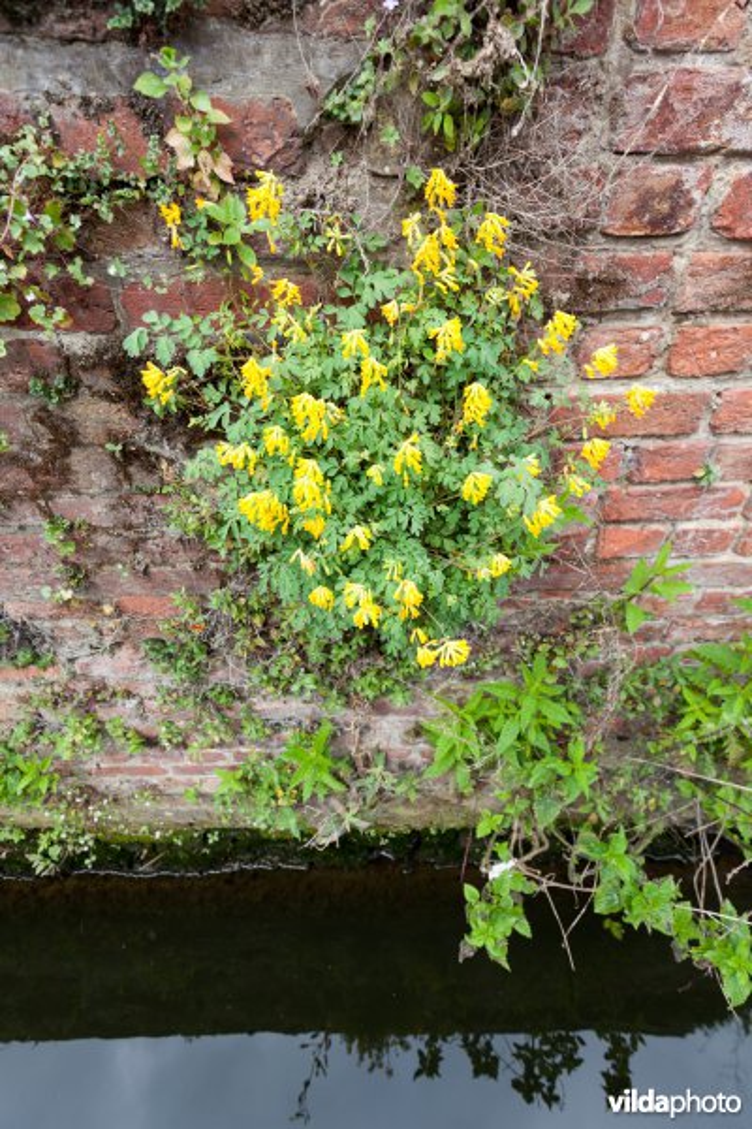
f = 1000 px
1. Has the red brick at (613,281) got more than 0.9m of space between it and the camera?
Yes
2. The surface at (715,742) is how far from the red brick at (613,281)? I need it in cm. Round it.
95cm
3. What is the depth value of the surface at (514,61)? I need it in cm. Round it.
133cm
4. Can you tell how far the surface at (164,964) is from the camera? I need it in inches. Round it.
86in
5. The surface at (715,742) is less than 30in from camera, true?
No
